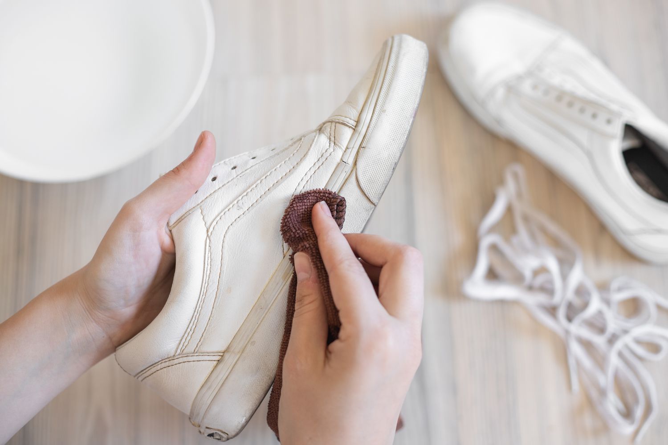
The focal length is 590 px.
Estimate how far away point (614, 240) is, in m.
0.47
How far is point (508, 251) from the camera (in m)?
0.45
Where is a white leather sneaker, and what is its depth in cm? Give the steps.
Location: (252, 252)
Opposite edges: (162, 395), (409, 38)
Size in pixels = sqrt((409 - 162)^2 + (395 - 38)^2) = 434 px
Actual size: about 25.4 cm
Distance = focal length * actual size / size in pixels = 590 * 25.4 / 434 = 34.5 cm
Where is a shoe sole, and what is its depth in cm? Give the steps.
Location: (270, 305)
Opposite edges: (206, 435), (410, 38)
Size in pixels = sqrt((410 - 206)^2 + (435 - 38)^2) = 446 px
Actual size: about 25.5 cm
Distance = focal length * actual size / size in pixels = 590 * 25.5 / 446 = 33.7 cm
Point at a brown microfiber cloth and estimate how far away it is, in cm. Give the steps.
Location: (307, 244)
Opposite edges: (279, 437), (316, 189)
Size in pixels = sqrt((316 - 279)^2 + (437 - 189)^2) = 251 px
Actual size: about 14.2 cm
Distance = focal length * actual size / size in pixels = 590 * 14.2 / 251 = 33.4 cm
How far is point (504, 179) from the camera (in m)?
0.47
